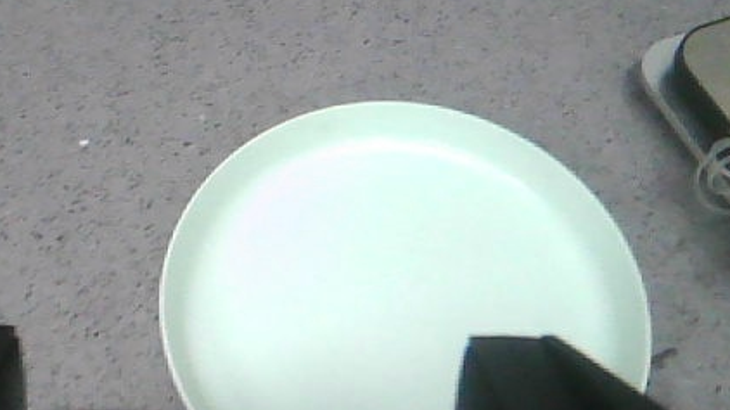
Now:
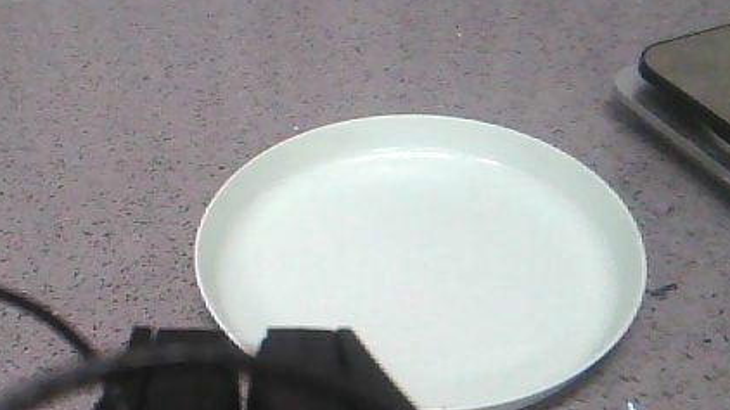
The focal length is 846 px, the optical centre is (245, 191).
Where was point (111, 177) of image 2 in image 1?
[60, 149]
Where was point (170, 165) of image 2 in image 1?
[128, 135]
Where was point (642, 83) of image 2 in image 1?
[674, 72]
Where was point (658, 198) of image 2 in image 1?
[669, 223]
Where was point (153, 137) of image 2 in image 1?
[106, 88]
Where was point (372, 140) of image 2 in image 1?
[361, 129]
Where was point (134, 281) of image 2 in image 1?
[93, 308]
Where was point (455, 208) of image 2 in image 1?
[448, 229]
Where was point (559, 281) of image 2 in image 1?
hidden
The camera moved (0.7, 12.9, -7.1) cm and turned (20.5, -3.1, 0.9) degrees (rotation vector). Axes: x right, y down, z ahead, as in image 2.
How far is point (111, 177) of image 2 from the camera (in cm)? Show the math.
Match in image 1: (60, 149)
Lens distortion: small
Corrected for the turn = (60, 149) rotated by (-20.5, 3.1, -0.9) degrees = (102, 462)
Shift in y = 462 - 177 = 285 px
Pixels from centre = 462 - 191 = 271 px
Depth = (focal length × move down - pixels from centre × move ahead) / shift = (846 × 12.9 - 271 × (-7.1)) / 285 = (10913.4 - (-1924.1)) / 285 = 12837.5 / 285 = 45.0 cm
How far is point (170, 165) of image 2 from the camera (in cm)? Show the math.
Match in image 1: (128, 135)
Lens distortion: small
Corrected for the turn = (128, 135) rotated by (-20.5, 3.1, -0.9) degrees = (172, 446)
Shift in y = 446 - 165 = 281 px
Pixels from centre = 446 - 191 = 255 px
Depth = (focal length × move down - pixels from centre × move ahead) / shift = (846 × 12.9 - 255 × (-7.1)) / 281 = (10913.4 - (-1810.5)) / 281 = 12723.9 / 281 = 45.3 cm
